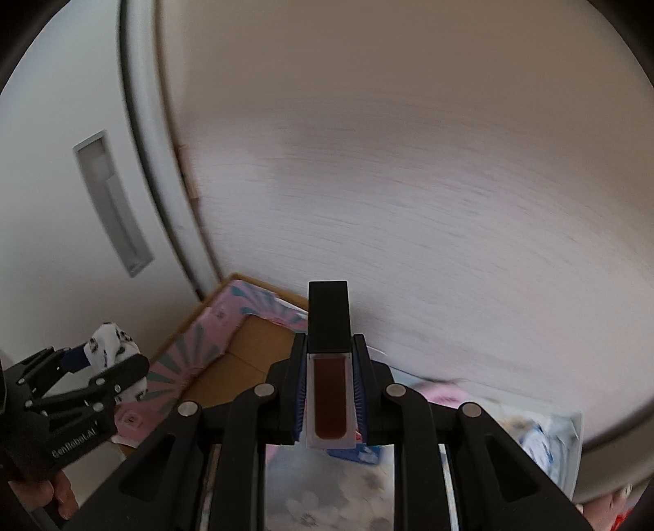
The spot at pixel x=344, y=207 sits 24 cm from the camera.
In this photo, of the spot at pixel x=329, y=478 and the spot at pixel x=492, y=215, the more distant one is the spot at pixel x=329, y=478.
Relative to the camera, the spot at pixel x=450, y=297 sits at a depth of 24 cm.
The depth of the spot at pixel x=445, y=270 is 23 cm.
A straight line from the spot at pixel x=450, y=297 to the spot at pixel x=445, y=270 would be 3 cm long.
